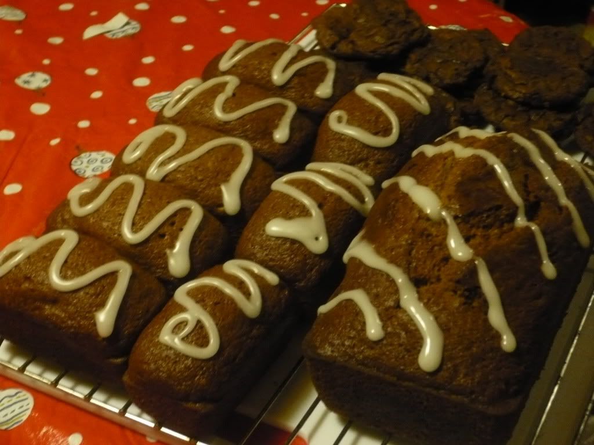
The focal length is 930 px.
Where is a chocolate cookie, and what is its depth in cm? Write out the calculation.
Pixel: (521, 115)
Edges: (474, 101), (571, 126)
Size in pixels = √((571 - 474)² + (126 - 101)²) = 100 px
Actual size ≈ 6.5 cm
Depth = focal length × actual size / size in pixels = 930 × 6.5 / 100 = 60.5 cm
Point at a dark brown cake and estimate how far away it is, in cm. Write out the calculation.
Pixel: (147, 224)
Edges: (69, 197), (227, 252)
Size in pixels = √((227 - 69)² + (252 - 197)²) = 167 px
Actual size ≈ 9.5 cm
Depth = focal length × actual size / size in pixels = 930 × 9.5 / 167 = 52.9 cm
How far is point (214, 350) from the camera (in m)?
0.48
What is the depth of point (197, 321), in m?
0.48
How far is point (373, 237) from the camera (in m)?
0.49
